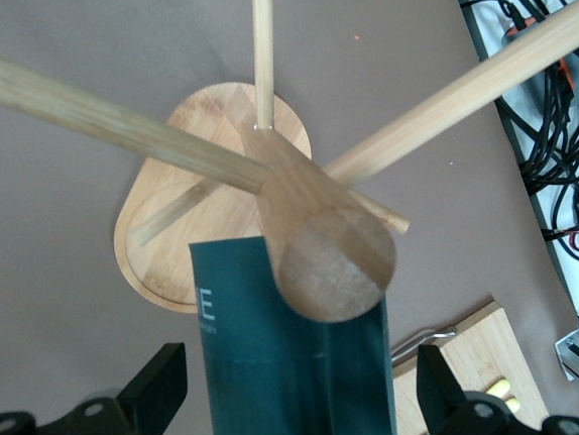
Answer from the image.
Straight-line distance, gripper fingertips to the dark teal cylindrical mug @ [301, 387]? Measure in inches.
2.0
